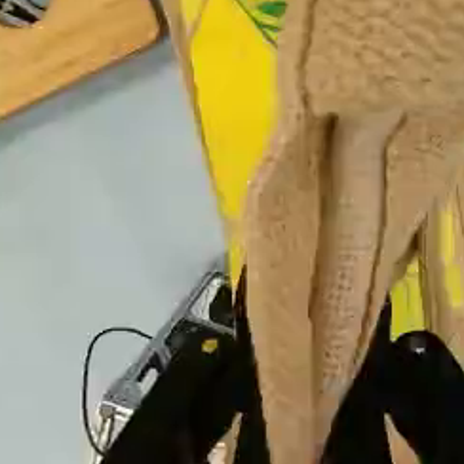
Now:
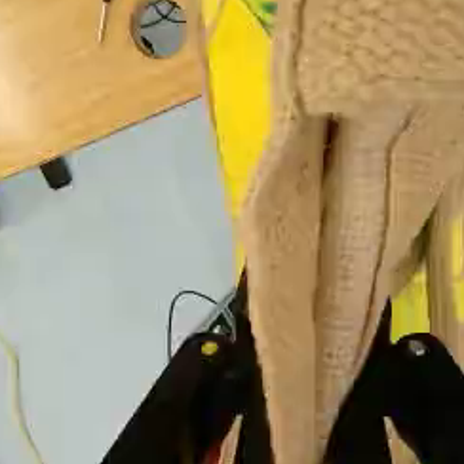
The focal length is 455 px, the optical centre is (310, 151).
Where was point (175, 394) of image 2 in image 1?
on the gripper
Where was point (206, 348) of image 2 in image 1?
on the gripper
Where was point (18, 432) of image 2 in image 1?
out of view
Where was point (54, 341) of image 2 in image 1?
out of view
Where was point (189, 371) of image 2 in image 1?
on the gripper
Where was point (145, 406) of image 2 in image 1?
on the gripper
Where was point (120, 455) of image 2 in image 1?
on the gripper
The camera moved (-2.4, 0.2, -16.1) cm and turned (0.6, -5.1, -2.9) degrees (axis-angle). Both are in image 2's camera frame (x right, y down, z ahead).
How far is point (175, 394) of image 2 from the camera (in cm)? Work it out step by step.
In image 1: it moves with the camera, so can't triangulate
Depth ≈ 11.0 cm
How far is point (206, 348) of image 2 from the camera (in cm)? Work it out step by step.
In image 1: it moves with the camera, so can't triangulate
Depth ≈ 12.2 cm
